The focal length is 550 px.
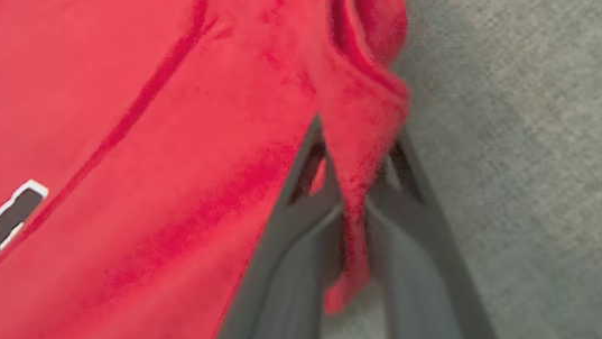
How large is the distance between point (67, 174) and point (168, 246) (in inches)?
2.22

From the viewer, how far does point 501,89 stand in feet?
0.35

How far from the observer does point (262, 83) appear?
0.14m

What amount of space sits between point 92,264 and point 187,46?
0.07m

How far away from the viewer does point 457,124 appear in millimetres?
111

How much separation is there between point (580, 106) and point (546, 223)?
0.073 feet

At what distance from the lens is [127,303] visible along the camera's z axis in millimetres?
155

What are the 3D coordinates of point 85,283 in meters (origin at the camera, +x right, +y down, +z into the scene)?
(-0.059, 0.031, 0.162)

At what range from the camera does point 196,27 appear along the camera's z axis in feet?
0.52

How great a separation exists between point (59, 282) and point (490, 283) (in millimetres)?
121

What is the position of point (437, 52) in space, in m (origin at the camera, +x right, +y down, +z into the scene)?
(0.029, -0.025, 0.115)

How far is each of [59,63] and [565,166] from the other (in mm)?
177

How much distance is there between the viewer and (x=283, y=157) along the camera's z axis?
0.13 m

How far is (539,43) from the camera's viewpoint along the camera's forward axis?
102mm

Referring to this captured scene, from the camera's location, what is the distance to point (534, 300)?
101mm

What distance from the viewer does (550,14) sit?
0.330 ft

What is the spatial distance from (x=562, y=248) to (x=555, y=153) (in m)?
0.02

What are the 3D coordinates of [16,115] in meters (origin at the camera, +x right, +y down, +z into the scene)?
(-0.110, -0.021, 0.219)
